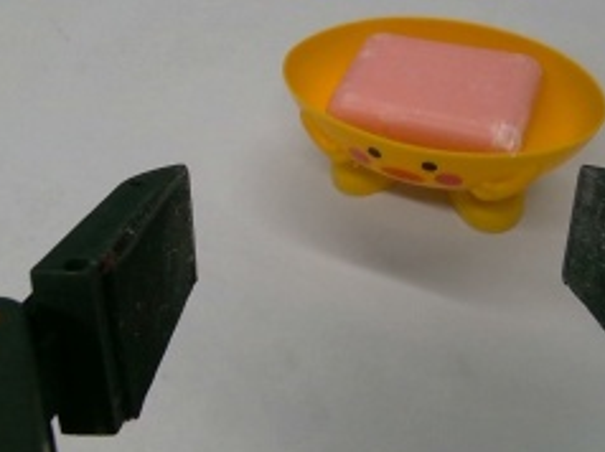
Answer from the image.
Turned upside down by a half turn, would the image show the pink soap bar in its left half?
a. no
b. yes
b. yes
Which side should I shove the yellow dish at <484, 179> from, right or left, so it slides out of the frame across the more distant side edge?
a. right
b. left
a. right
Should a centred tool travel towards or away from the left side of the frame to grab the yellow dish at <484, 179>?
a. away from
b. towards
a. away from
